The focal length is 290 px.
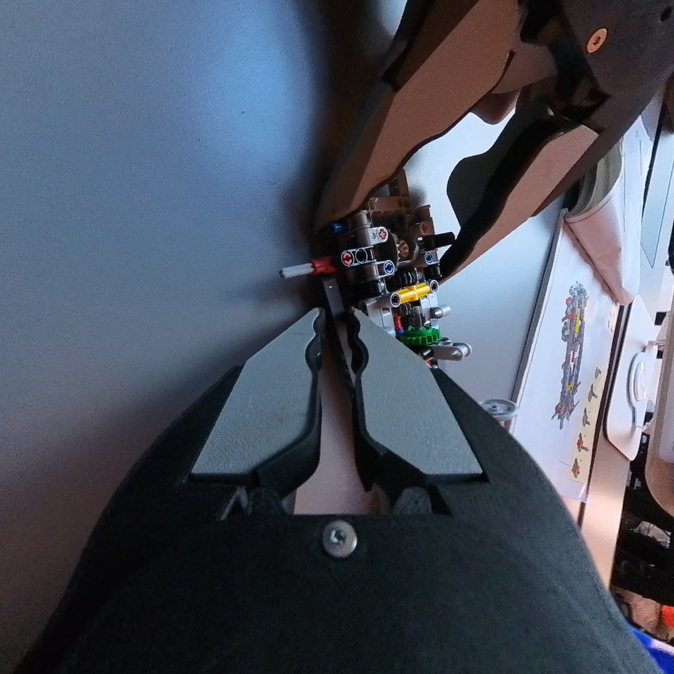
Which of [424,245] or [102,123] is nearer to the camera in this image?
[102,123]

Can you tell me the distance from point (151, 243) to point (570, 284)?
0.371 meters

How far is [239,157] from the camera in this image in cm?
13.1

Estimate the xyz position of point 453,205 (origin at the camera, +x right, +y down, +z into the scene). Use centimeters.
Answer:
(7.4, -8.3, 18.4)

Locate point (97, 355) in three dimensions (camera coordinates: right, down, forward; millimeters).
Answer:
(-88, 7, 107)

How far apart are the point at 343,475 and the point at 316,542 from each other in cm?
12.6

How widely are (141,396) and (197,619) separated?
0.094m

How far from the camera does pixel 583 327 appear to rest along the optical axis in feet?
1.067

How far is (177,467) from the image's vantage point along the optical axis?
0.213 feet

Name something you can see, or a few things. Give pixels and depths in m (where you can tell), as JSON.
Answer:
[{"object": "instruction sheet", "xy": [576, 368], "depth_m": 0.322}, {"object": "blue bin", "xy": [663, 658]}]

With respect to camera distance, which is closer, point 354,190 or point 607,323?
point 354,190

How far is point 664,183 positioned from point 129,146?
0.765 metres

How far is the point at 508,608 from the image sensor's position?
0.042 m

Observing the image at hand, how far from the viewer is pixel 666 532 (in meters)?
1.179

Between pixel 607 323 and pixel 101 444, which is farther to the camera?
pixel 607 323

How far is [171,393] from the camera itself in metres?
0.120

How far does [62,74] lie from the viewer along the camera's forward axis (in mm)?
99

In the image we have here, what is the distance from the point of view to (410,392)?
0.085 m
